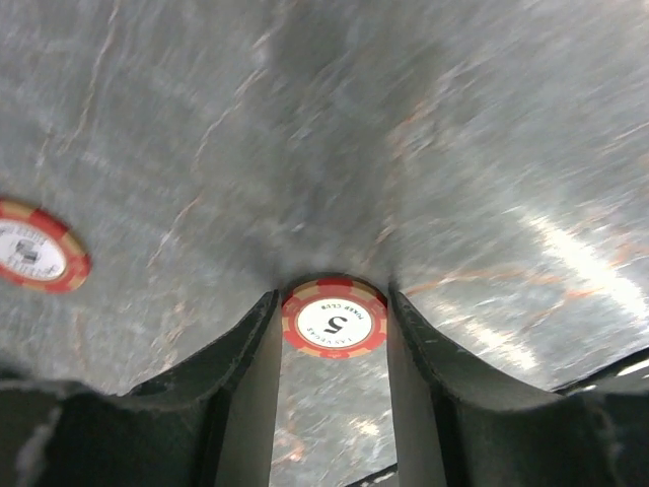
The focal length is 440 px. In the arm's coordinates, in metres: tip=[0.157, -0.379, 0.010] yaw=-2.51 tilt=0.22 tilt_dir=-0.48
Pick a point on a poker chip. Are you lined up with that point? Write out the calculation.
Poker chip: pixel (16, 237)
Spot straight below the gripper: (335, 299)
Gap right in the image ≈ -0.105 m
Gap up in the image ≈ 0.021 m
Image right, in the arm's axes = (cos(yaw), sin(yaw)) = (cos(-2.51), sin(-2.51)) = (-0.807, -0.590)
Image up, in the arm's axes = (-sin(yaw), cos(yaw)) = (0.590, -0.807)
Move = gap right · image right + gap up · image up = -0.105 · (-0.807, -0.590) + 0.021 · (0.590, -0.807) = (0.097, 0.045) m
Goal = tip + move = (0.157, -0.379) + (0.097, 0.045) = (0.254, -0.334) m
Distance to move = √(0.097² + 0.045²) = 0.107 m
Lined up (within 0.02 m)? 0.107 ≥ 0.02, so no
